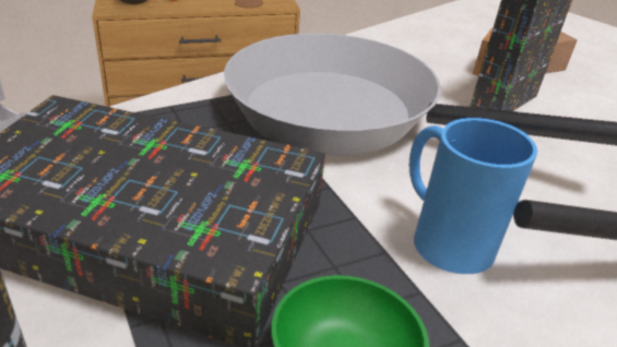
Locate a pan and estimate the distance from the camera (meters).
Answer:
(363, 96), 0.706 meters

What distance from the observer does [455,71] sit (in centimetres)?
79.2

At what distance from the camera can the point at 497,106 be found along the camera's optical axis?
26.78 inches

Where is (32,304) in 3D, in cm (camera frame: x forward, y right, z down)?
(40.5, -20.7, 9.8)

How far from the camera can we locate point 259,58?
714 mm

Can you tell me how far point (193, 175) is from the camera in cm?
45.7

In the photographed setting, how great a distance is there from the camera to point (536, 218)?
0.43 m

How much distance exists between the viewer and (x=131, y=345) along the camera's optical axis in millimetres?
385

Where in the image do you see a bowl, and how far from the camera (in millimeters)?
[349,340], 403 millimeters

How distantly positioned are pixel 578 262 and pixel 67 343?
1.350 ft

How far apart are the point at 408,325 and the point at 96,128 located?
31.7cm

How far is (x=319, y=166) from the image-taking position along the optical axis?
0.48 meters

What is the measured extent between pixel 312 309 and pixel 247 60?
0.38 meters

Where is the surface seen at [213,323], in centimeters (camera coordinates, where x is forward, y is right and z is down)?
(38.7, -6.6, 10.4)

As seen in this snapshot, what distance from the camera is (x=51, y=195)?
1.379ft
